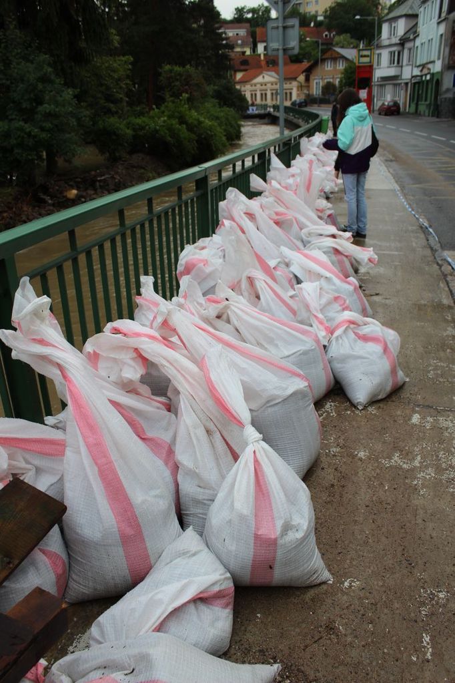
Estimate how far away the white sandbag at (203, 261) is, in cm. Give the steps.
Edge pixels: (203, 238), (203, 295)
True size ~ 33.9 cm
Size in pixels = 295 - 238 = 57 px
Focal length ~ 580 px
Distance = focal length * true size / size in pixels = 580 * 33.9 / 57 = 344.9 cm
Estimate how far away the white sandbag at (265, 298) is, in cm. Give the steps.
Edge pixels: (240, 278), (299, 318)
True size ~ 39.0 cm
Size in pixels = sqrt((299 - 240)**2 + (318 - 278)**2) = 71 px
Distance = focal length * true size / size in pixels = 580 * 39.0 / 71 = 318.6 cm
